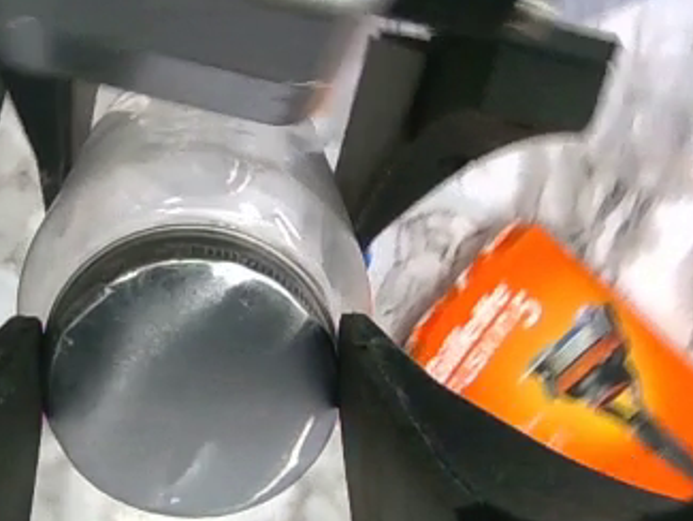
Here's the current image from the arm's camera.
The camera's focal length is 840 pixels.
Pretend the robot grabs the orange snack pack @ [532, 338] and brings it to the metal lid. Does the gripper carry it left or right in the frame?
Answer:
left
The orange snack pack is the goal; which way does the metal lid move relative to the camera: farther or closer?
Answer:
farther
